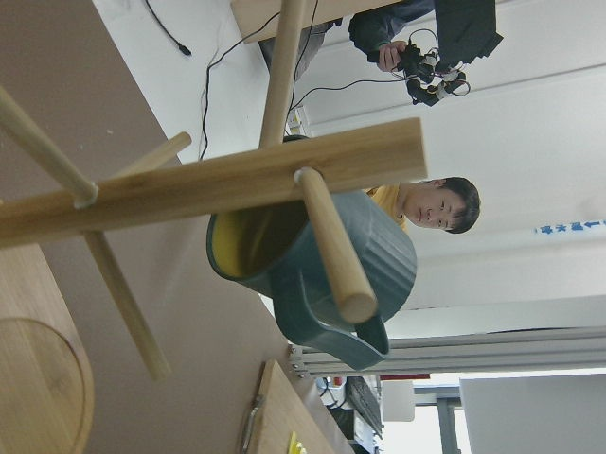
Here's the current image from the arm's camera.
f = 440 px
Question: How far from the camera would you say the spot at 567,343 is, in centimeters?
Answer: It's about 63 centimeters away.

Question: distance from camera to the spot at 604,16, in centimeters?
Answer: Approximately 198 centimeters.

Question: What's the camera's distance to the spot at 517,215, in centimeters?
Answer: It's roughly 258 centimeters from the lens.

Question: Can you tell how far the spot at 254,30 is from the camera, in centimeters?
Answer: It's roughly 105 centimeters from the lens.

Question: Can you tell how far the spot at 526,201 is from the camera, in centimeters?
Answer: Depth: 253 centimeters.

